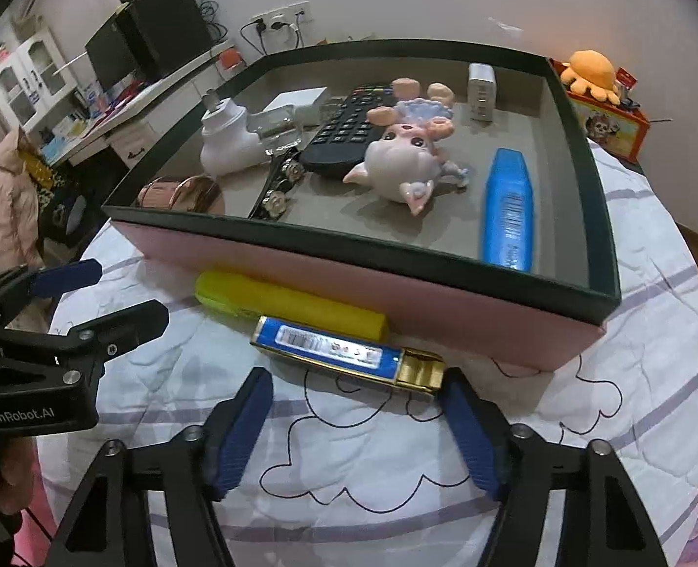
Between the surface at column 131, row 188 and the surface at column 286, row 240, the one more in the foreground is the surface at column 286, row 240.
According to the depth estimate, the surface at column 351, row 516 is 9.2 cm from the camera.
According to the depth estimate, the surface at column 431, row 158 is 13.5 cm from the camera.
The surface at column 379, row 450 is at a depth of 10.5 cm.
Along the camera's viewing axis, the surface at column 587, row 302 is 6.4 cm out.
